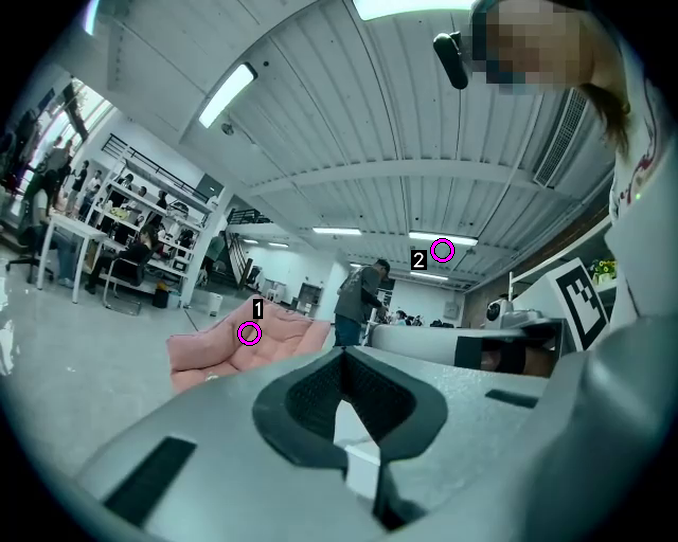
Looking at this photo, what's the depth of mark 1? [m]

about 0.93m

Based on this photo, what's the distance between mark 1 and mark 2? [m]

about 4.35m

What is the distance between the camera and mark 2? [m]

about 3.70m

